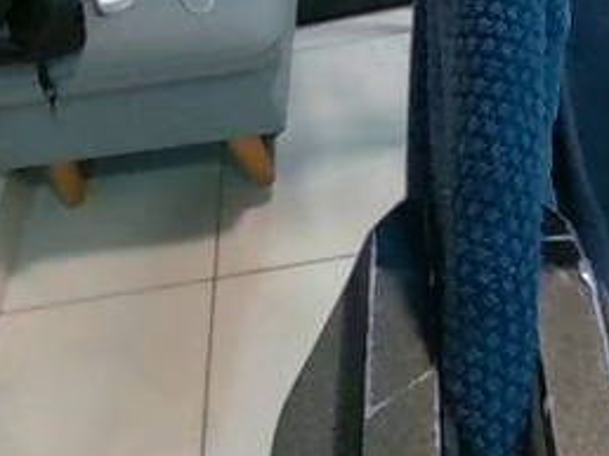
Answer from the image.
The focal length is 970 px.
**Tell me the distance from the camera to pixel (456,440). Spell it out.**
Seven centimetres

**Say the depth of pixel (551,405). Spell it out.**
Seven centimetres

**How far would I have to move to get from pixel (534,424) to pixel (503,112) in a straight line? Spell it out.**
Two centimetres

**Tell me the distance from the viewpoint to pixel (388,435). Spell it out.**
Seven centimetres

**What's the distance from my viewpoint to pixel (503,112)? Spell it out.**
Seven centimetres

**In this photo, does pixel (534,424) lie less than 10 centimetres from the point the shot was taken from? True or false?**
True

**Could you estimate how far pixel (452,147) is from the camera? Spell it out.**
Seven centimetres

